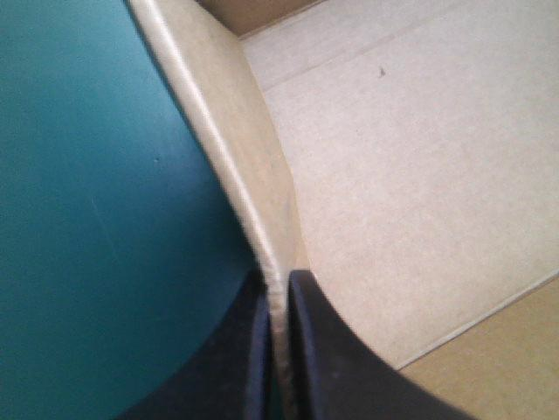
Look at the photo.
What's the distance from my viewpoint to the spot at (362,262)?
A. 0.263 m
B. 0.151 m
A. 0.263 m
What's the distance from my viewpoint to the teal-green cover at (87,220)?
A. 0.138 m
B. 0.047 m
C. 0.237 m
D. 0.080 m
C. 0.237 m
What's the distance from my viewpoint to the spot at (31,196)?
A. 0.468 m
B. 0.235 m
B. 0.235 m
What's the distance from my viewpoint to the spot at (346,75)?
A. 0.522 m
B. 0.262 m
B. 0.262 m
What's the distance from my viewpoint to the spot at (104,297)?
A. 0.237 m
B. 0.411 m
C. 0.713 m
A. 0.237 m
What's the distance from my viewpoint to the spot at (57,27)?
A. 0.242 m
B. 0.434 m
A. 0.242 m
